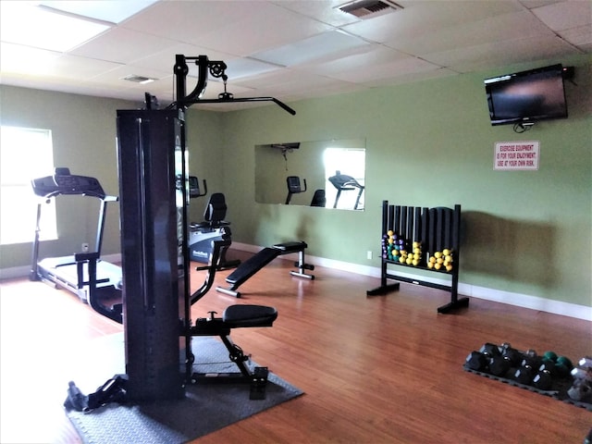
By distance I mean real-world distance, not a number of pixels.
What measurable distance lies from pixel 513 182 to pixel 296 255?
329 centimetres

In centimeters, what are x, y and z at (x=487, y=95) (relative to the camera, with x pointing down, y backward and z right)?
(-124, -425, 188)

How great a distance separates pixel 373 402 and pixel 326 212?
12.5 ft

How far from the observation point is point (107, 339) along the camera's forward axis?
345cm

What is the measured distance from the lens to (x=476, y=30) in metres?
3.18

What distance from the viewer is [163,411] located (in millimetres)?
2395

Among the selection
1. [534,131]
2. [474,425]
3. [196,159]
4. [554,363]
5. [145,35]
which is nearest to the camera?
[474,425]

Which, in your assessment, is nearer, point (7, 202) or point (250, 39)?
point (250, 39)

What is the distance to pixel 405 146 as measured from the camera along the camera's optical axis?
520cm

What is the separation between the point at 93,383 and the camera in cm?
274

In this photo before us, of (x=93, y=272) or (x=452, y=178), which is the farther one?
(x=452, y=178)

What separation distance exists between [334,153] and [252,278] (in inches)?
81.2

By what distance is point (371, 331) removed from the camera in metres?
3.62

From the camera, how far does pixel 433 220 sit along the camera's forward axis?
4.45 metres

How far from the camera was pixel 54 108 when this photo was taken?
5.75 m

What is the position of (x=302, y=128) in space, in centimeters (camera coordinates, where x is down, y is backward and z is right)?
(-137, -634, 10)

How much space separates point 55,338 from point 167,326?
1.58m

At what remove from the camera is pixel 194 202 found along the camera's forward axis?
7359mm

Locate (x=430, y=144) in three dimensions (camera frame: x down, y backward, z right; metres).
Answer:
(-0.88, -4.96, 1.54)

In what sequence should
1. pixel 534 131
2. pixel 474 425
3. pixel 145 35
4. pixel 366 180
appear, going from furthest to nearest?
pixel 366 180, pixel 534 131, pixel 145 35, pixel 474 425

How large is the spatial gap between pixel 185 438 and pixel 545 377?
7.01ft

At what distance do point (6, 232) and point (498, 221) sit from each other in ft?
19.5
